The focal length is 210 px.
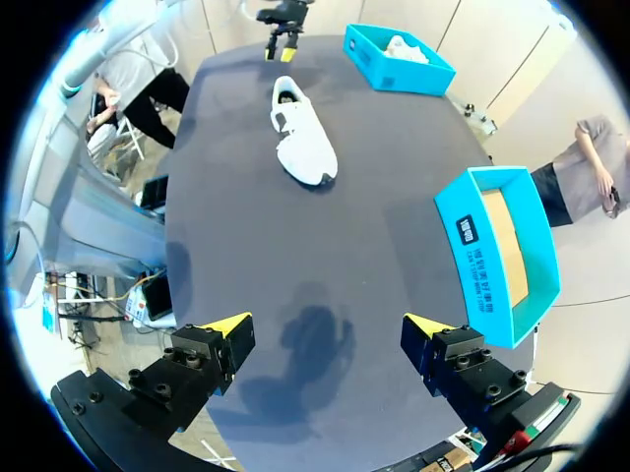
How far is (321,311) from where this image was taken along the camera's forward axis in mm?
374

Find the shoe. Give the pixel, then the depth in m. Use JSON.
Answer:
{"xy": [299, 135], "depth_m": 0.388}

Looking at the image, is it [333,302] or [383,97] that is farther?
[383,97]

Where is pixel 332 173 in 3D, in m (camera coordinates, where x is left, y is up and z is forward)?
(-0.008, 0.138, 0.401)

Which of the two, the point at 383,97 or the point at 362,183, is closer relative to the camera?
the point at 362,183

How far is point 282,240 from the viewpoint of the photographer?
39.9cm

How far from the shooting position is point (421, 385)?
34.6cm

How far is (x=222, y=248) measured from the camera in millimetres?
387

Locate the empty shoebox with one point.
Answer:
(500,251)

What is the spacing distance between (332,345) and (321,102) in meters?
0.611

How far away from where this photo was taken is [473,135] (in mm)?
531

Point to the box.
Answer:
(396, 56)

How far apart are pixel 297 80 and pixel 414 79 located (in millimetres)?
388

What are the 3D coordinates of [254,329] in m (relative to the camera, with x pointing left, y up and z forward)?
(0.142, -0.169, 0.355)

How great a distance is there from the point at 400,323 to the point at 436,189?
0.329 m

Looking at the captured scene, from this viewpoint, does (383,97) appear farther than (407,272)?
Yes

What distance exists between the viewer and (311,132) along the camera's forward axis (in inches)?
15.39

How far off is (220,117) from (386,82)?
520mm

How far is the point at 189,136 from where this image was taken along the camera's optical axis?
448 mm

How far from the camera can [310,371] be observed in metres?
0.345
